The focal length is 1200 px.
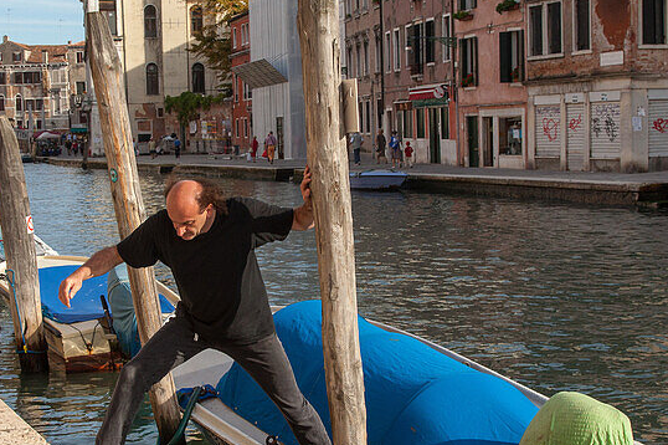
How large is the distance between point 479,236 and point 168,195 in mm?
15278

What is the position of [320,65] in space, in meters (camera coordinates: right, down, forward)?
(-0.05, -0.59, 4.54)

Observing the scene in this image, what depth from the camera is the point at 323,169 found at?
4.58 metres

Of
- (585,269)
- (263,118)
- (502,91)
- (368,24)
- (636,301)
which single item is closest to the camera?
(636,301)

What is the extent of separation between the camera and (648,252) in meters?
17.3

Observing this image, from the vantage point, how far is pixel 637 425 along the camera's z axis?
7.98 meters

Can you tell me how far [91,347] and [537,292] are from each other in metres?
5.89

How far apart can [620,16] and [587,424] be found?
89.2 feet

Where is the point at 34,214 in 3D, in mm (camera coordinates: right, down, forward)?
(-7518, -204, 29788)

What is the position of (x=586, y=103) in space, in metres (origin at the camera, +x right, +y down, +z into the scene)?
(6.58, -3.09, 31.57)

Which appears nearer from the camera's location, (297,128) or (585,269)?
(585,269)

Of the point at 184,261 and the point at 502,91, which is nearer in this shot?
the point at 184,261

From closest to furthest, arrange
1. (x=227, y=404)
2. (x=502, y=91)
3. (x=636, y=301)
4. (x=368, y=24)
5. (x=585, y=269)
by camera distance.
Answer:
1. (x=227, y=404)
2. (x=636, y=301)
3. (x=585, y=269)
4. (x=502, y=91)
5. (x=368, y=24)

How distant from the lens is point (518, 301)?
13.3 meters

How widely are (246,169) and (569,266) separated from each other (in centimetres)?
2956

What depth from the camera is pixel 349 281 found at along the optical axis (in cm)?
472

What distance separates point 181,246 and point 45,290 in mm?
6658

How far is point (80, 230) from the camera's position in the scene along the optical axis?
24.6 meters

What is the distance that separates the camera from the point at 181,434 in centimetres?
658

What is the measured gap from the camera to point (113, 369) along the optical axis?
32.8ft

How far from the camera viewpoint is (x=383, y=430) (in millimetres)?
5498

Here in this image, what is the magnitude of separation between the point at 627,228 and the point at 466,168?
656 inches

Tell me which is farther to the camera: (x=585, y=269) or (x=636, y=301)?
(x=585, y=269)
